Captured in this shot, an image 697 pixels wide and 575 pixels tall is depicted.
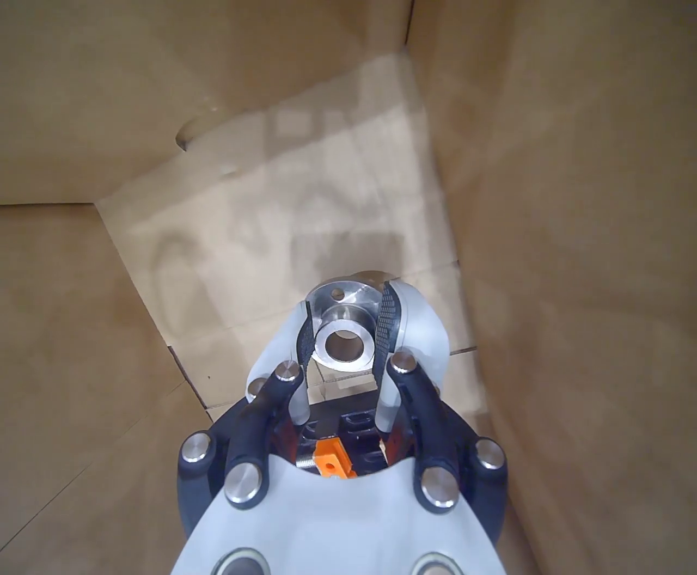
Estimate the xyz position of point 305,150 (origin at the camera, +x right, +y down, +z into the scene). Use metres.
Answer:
(-0.024, -0.083, 0.155)

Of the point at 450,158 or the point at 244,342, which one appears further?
the point at 244,342

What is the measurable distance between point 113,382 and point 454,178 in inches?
9.22

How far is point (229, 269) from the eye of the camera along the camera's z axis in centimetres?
18.5

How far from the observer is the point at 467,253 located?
145 mm

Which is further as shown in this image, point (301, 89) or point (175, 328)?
point (175, 328)

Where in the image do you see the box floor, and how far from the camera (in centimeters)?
(261,228), 17.3 centimeters

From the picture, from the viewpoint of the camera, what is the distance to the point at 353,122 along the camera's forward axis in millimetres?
148

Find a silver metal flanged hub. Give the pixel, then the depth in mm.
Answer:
(343, 320), 120 mm

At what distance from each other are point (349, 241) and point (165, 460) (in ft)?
0.648

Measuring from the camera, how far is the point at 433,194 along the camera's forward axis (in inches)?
6.18

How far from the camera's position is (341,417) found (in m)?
0.193

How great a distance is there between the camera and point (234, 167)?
6.36 inches

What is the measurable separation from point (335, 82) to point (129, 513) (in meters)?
0.279

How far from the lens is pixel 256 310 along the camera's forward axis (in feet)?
0.632

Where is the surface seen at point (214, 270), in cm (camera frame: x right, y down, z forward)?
(-9.3, -1.3, 18.7)

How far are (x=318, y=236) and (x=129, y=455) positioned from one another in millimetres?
181

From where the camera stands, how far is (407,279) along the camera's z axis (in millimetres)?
174
